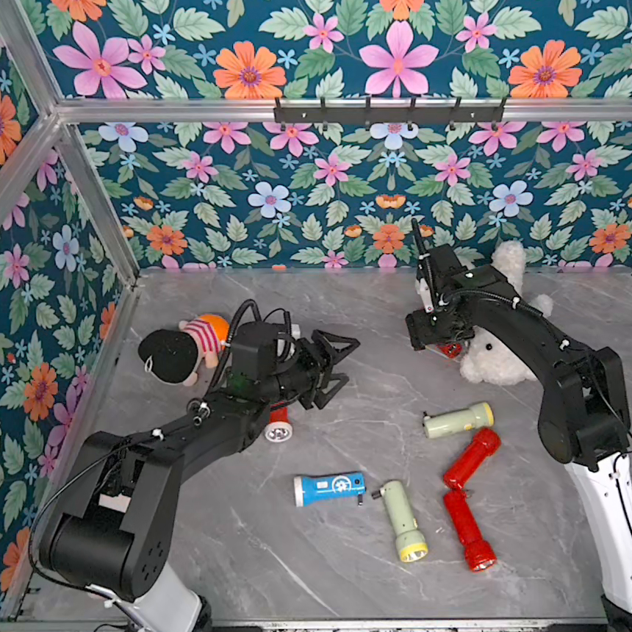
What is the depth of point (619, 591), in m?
0.660
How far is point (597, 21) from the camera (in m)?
0.846
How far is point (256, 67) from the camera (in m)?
0.900
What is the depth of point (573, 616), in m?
0.795
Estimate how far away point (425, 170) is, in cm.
105.2
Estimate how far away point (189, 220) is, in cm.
114.5
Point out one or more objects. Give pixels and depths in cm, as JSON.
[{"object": "blue flashlight", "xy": [305, 489], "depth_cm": 86.6}, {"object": "red flashlight", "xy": [480, 555], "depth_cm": 81.0}, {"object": "red flashlight", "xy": [486, 442], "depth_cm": 92.6}, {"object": "black hook rail", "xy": [323, 116], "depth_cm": 93.8}]
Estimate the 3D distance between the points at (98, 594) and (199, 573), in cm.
35.6
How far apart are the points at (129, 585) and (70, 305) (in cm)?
73.9
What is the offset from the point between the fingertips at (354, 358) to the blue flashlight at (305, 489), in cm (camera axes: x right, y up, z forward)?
-7.9, -20.8, -2.3
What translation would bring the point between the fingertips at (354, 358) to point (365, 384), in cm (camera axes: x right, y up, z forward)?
2.0, -6.0, 15.2
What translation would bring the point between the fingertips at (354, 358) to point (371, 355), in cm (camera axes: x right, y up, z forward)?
3.2, -0.6, 19.3
